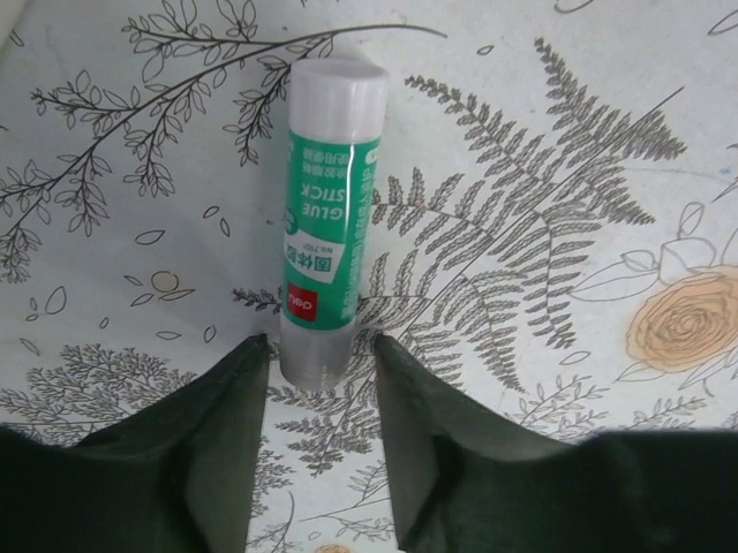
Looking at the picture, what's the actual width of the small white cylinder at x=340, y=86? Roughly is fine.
I'd say 2 centimetres.
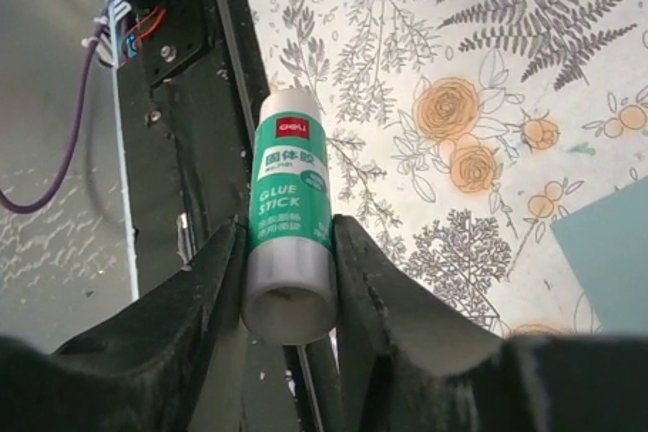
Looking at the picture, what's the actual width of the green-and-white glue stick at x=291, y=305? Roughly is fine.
I'd say 2 centimetres.
